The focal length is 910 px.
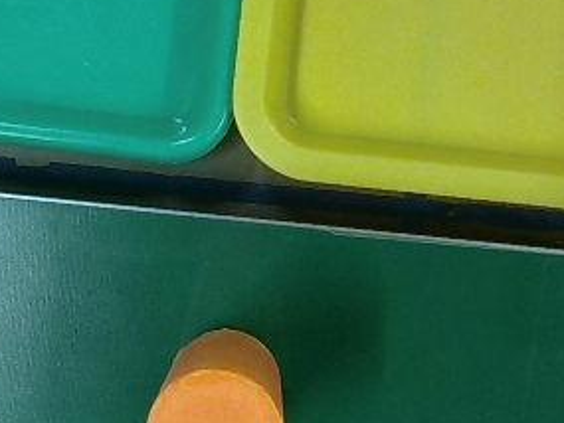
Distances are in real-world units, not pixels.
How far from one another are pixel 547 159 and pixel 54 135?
228mm

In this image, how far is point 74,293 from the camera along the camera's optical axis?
0.372m

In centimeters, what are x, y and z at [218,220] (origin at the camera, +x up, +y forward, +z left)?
(-0.4, 37.1, 2.6)

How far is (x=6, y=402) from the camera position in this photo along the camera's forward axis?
37.5 cm

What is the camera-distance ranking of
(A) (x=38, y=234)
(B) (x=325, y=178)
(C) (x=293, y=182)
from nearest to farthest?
(A) (x=38, y=234) → (B) (x=325, y=178) → (C) (x=293, y=182)

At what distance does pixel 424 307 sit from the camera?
373 mm

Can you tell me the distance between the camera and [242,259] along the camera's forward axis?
37.2cm

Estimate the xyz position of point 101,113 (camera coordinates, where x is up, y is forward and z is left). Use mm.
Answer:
(46, 430, 84)

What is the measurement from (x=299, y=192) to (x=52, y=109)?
0.401 feet

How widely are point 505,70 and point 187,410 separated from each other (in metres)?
0.235

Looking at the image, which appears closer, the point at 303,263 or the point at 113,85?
the point at 303,263

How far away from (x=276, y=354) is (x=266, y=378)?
5.5cm

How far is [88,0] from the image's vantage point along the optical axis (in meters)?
0.430

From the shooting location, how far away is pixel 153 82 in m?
0.431

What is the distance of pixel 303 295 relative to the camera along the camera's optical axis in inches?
14.68

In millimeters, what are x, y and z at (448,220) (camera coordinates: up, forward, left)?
(-4, 437, -79)

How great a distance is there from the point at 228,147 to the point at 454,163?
105 mm

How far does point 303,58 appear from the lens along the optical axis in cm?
43.2

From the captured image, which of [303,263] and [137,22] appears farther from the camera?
[137,22]

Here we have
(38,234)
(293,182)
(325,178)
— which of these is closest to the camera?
(38,234)

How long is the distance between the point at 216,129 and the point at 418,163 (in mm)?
91

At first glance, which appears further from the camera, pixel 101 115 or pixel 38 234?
pixel 101 115

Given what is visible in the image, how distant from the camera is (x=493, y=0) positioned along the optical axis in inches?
17.04
